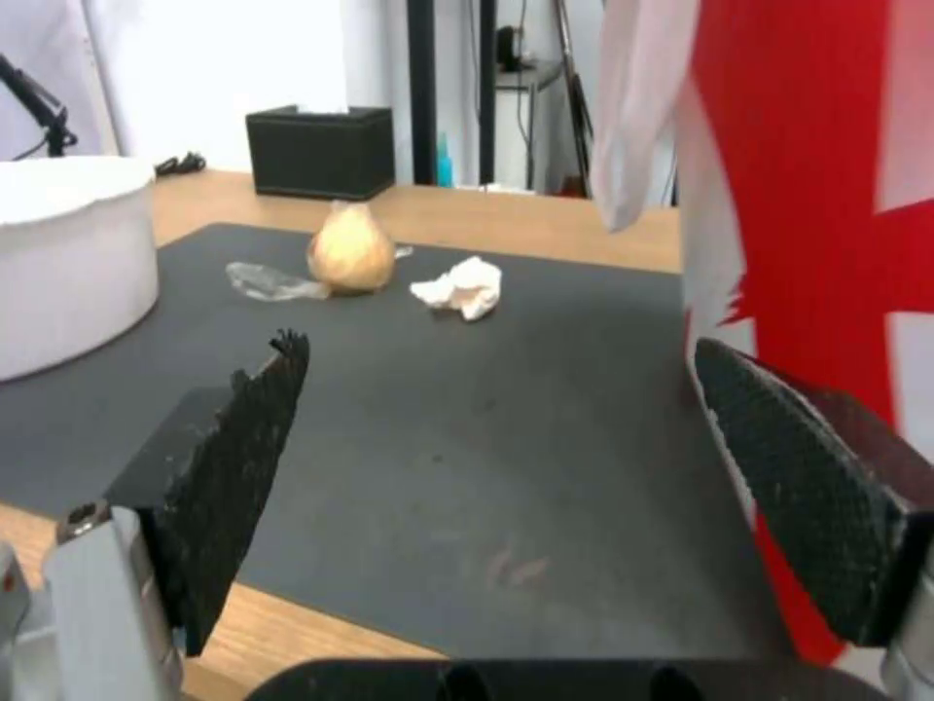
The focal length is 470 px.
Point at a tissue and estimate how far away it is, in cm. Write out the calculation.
Position in the image: (460, 287)
Opposite edges: (430, 308), (502, 275)
Apparent span = √((502 - 430)² + (308 - 275)²) = 79 px
Actual span ≈ 7.2 cm
Distance = focal length × actual span / apparent span = 470 × 7.2 / 79 = 42.8 cm
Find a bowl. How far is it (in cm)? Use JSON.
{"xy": [68, 252], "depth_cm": 35.1}
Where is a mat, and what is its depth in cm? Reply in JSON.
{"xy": [467, 410], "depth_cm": 34.1}
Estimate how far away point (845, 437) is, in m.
0.083
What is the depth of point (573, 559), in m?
0.247
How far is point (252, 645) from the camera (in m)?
0.215
